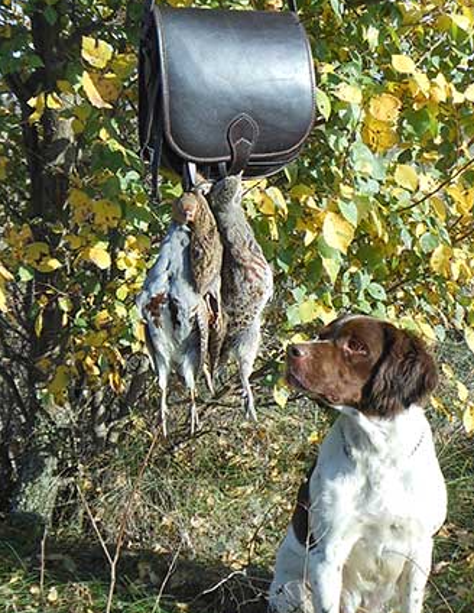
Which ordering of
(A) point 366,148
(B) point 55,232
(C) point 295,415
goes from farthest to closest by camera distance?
(C) point 295,415
(B) point 55,232
(A) point 366,148

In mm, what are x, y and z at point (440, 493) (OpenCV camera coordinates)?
(597, 546, 3065)

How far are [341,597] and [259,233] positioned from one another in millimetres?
1207

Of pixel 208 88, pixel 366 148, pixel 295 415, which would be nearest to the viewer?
pixel 208 88

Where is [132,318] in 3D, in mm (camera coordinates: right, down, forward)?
(-302, 33, 2896)

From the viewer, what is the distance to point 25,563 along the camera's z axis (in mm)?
3596

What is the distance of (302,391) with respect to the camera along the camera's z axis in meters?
2.71

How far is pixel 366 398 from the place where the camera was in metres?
2.79

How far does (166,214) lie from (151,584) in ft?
4.74

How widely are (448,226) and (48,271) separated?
1277 millimetres

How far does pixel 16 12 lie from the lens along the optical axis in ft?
10.8

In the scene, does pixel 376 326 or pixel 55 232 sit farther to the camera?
pixel 55 232

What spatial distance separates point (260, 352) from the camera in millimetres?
3670

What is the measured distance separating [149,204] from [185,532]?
63.9 inches

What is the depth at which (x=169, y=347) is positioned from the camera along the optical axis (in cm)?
176

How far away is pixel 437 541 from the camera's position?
3824 millimetres

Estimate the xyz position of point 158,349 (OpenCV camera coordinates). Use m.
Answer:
(-0.14, 0.07, 1.75)

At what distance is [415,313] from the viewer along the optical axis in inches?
133

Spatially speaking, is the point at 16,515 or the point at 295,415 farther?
the point at 295,415

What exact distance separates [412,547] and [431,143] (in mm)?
1174

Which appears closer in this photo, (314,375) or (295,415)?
(314,375)

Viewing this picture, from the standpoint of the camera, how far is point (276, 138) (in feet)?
6.09

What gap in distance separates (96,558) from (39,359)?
2.53 ft
